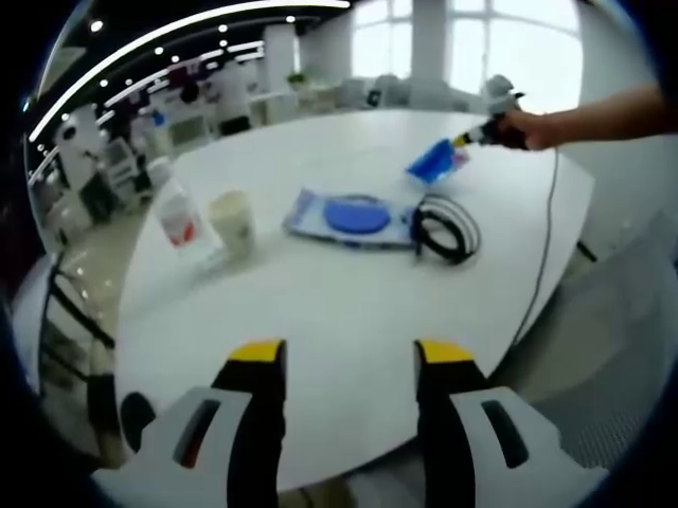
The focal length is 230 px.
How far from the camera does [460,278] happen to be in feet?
0.924

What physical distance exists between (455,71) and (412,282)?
3.055m

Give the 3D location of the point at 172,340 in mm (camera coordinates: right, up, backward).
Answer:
(-226, -118, -208)

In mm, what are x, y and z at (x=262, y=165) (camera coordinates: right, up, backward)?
(-234, 229, -561)

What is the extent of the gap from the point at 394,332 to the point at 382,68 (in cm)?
418.0

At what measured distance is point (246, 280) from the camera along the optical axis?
0.283 m

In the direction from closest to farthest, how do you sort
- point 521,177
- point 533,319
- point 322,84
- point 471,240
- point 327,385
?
point 327,385 < point 533,319 < point 471,240 < point 521,177 < point 322,84

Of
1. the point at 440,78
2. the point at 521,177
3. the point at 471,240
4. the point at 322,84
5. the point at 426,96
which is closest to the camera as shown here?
the point at 471,240

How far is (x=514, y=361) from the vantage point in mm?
186

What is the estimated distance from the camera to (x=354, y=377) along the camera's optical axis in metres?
0.197

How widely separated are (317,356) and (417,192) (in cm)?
37.2

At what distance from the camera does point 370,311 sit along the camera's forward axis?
9.92 inches

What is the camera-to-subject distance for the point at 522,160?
2.319 ft

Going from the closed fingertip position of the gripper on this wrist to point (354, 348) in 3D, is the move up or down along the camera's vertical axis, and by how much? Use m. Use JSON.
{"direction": "down", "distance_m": 0.054}

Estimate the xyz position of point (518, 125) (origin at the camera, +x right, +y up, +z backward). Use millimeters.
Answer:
(286, 206, -252)

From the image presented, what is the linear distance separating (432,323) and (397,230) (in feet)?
0.514

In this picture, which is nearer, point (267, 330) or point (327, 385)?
point (327, 385)

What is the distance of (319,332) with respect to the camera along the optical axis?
0.764 ft

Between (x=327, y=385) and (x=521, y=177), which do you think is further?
(x=521, y=177)

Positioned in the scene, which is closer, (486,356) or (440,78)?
(486,356)

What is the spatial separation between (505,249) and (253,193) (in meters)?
0.510

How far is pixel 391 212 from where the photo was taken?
0.379 m

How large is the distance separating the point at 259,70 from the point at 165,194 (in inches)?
225.32

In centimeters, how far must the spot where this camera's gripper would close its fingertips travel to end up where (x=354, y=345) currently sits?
11.1

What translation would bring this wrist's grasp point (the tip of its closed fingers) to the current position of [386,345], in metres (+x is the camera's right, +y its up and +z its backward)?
(0.043, -0.052, -0.097)

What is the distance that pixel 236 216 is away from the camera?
265 mm

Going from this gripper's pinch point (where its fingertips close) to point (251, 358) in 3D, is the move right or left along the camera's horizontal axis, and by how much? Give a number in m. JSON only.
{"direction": "left", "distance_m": 0.040}
